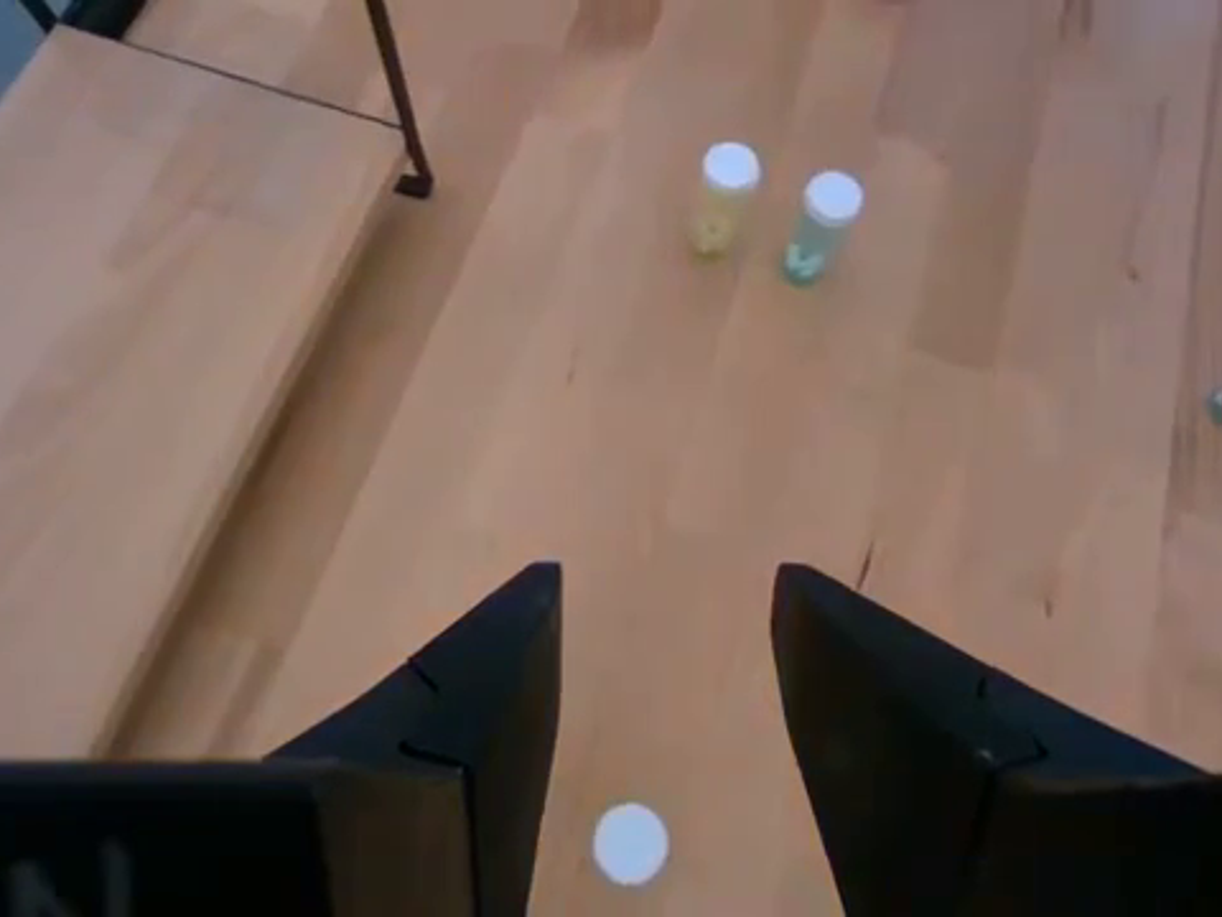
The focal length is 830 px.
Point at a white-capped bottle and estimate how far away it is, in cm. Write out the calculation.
Pixel: (632, 844)
Edge pixels: (591, 844), (668, 844)
Span in pixels = 668 - 591 = 77 px
True span: about 2.8 cm
Depth = focal length * true span / span in pixels = 830 * 2.8 / 77 = 30.2 cm
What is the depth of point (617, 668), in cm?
37.4
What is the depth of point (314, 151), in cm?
40.1
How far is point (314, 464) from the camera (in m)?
0.398
